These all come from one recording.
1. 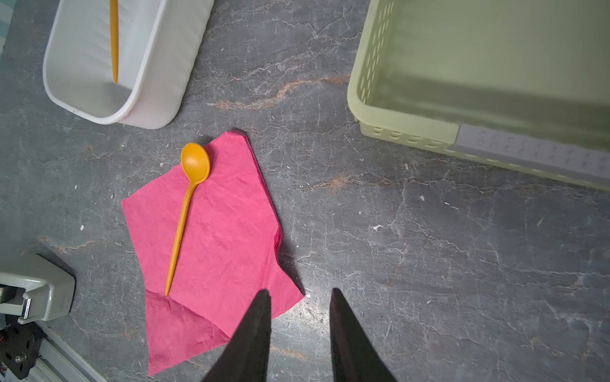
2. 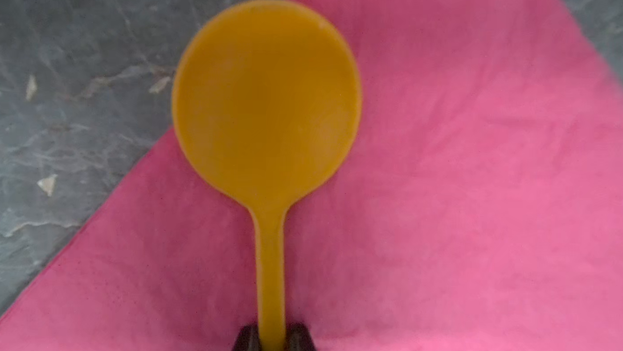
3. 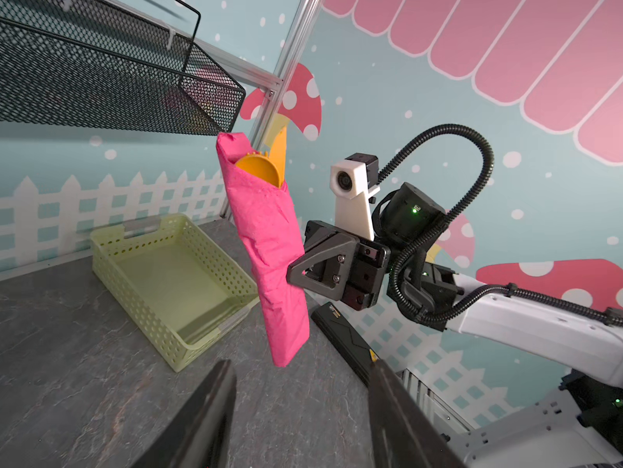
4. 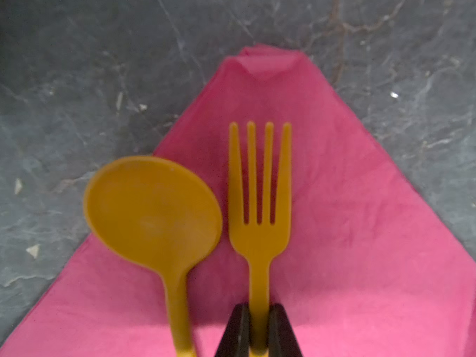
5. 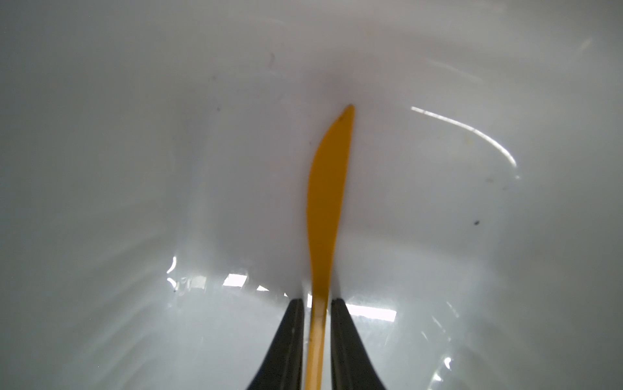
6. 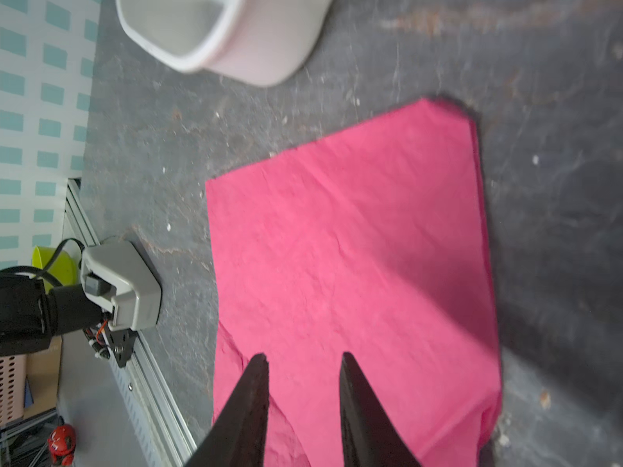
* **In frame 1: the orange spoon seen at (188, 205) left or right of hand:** left
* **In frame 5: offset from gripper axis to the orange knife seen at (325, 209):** 0.005 m to the right, 0.042 m up
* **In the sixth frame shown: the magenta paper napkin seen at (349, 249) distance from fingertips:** 0.071 m
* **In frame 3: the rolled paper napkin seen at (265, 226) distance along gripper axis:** 0.127 m
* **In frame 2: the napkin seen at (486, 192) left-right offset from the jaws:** 0.059 m to the right
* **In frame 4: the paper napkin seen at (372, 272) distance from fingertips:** 0.050 m
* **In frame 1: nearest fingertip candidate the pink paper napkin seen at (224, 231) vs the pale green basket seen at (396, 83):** the pink paper napkin
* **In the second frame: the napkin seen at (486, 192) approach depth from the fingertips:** 0.008 m
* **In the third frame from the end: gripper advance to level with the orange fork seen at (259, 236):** 0.006 m
